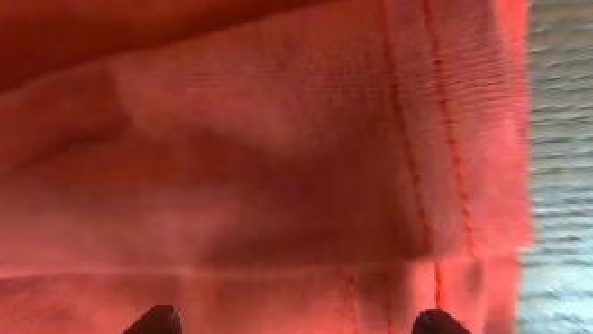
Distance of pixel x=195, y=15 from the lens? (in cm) Estimated at 10.2 centimeters.
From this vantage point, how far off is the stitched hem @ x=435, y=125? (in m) I'd say 0.094 meters.
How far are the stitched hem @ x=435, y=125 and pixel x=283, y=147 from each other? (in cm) They're about 2.6 centimeters apart.
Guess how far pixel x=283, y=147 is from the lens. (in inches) The camera is 4.0 inches from pixel x=283, y=147.
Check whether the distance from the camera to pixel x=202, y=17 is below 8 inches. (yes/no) yes
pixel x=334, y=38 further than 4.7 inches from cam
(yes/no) no
